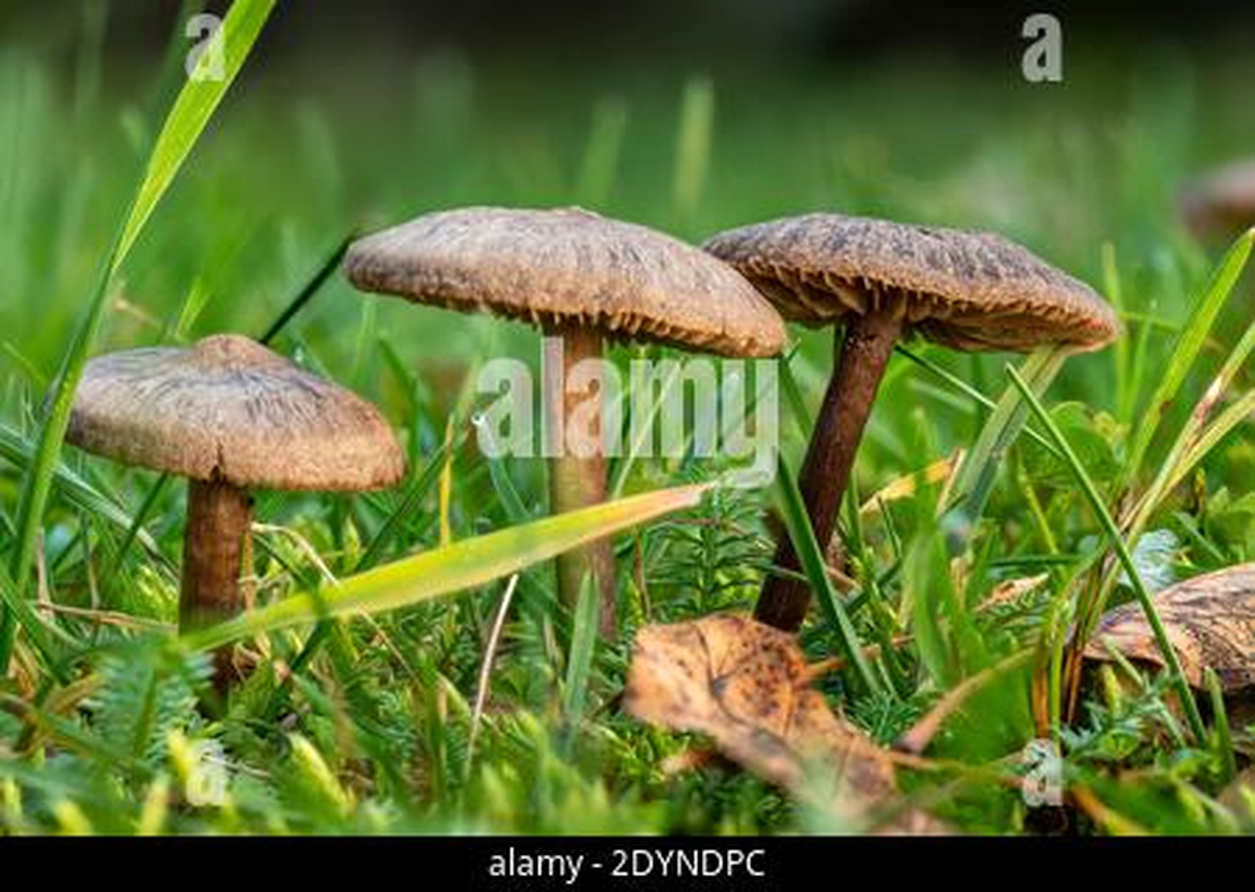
the tall mushroom @ 570,313 physical width: 3.7 cm
